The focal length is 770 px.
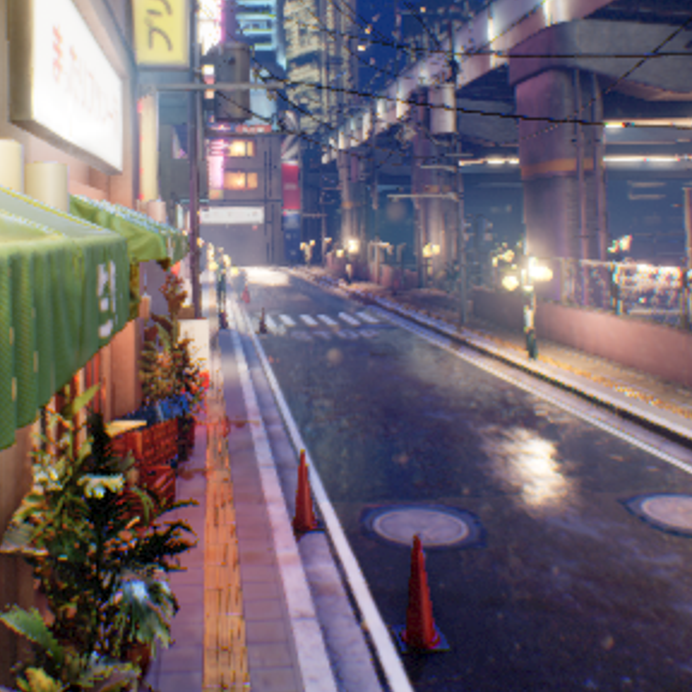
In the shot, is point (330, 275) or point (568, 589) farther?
point (330, 275)

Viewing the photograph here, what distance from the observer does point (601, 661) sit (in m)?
7.00

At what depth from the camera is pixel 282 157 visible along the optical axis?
69.2m

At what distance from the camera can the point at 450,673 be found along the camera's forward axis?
22.1 ft

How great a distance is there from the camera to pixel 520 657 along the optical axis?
7.01 m

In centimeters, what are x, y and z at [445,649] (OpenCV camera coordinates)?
(72, 232, 701)

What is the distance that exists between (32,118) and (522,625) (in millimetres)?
5850

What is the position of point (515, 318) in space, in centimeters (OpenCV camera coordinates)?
(486, -107, 2402)

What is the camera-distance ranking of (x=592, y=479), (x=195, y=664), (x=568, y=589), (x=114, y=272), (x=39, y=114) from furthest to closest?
(x=592, y=479)
(x=568, y=589)
(x=195, y=664)
(x=39, y=114)
(x=114, y=272)

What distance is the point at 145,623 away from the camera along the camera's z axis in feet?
15.2

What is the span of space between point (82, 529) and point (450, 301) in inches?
1050

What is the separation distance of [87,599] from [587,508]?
6.81m

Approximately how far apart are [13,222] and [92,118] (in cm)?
616

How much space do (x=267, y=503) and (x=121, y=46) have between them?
586cm

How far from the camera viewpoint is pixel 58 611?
19.9ft

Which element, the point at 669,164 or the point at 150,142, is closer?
the point at 150,142

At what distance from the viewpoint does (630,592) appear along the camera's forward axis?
8190 mm

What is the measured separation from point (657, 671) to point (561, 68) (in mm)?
20094

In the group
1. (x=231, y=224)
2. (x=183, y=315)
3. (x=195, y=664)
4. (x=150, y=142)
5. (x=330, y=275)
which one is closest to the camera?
(x=195, y=664)

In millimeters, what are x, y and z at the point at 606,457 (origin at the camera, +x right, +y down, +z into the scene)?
(3659, 1431, 12365)

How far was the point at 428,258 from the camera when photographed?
37.0 metres

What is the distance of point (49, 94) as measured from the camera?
5296mm
